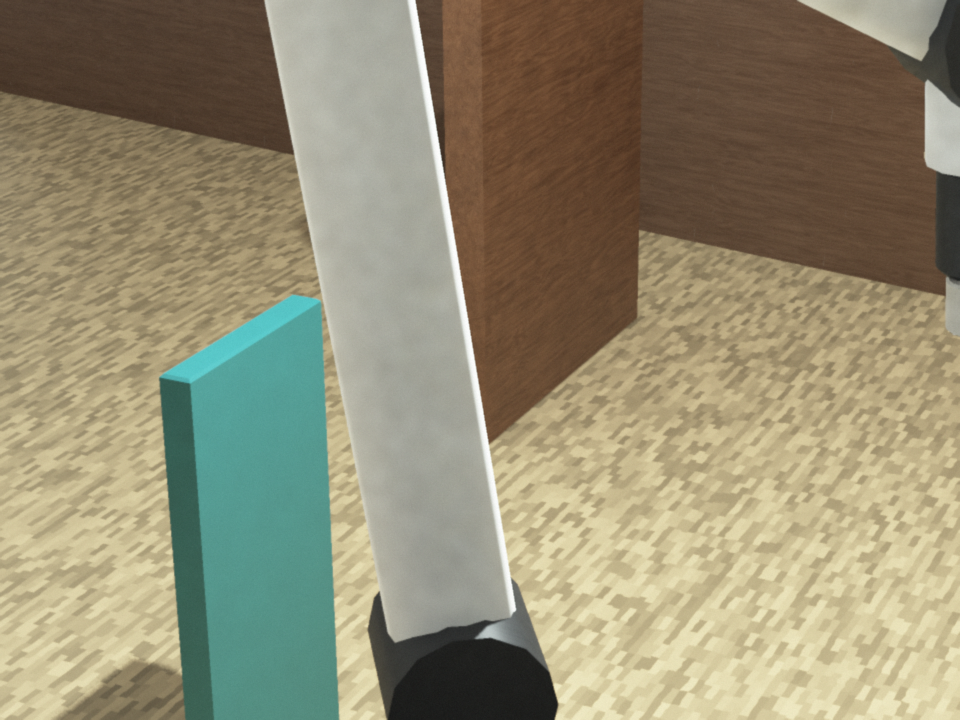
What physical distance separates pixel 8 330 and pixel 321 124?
3.627m

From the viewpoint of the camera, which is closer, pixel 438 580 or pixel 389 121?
pixel 389 121

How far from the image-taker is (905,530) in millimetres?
3511

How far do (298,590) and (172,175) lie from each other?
291.0 centimetres

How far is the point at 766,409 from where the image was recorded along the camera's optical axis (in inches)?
157.13

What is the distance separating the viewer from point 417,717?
3.370 feet

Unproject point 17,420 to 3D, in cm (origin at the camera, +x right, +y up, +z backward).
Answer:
(-89.7, -11.7, -398.4)

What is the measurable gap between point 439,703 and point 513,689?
0.038m

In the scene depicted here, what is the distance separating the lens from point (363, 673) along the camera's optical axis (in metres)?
3.098

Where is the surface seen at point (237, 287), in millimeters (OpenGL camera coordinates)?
(-550, 164, -4659)

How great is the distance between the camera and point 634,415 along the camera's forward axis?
3.972m

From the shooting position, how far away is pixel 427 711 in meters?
1.027

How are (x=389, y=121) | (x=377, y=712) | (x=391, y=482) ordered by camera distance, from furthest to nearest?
1. (x=377, y=712)
2. (x=391, y=482)
3. (x=389, y=121)

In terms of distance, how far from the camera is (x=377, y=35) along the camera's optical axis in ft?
2.989

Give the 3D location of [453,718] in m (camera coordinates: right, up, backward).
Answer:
(-0.013, -0.180, -1.031)

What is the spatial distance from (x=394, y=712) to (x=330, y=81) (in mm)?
320

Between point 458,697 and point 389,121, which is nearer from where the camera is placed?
point 389,121

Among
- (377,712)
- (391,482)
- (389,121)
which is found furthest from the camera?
(377,712)

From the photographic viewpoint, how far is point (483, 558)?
1.022 meters

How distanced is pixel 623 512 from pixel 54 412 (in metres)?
1.176

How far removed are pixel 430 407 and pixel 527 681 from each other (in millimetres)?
154

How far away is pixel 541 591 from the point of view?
10.916 feet
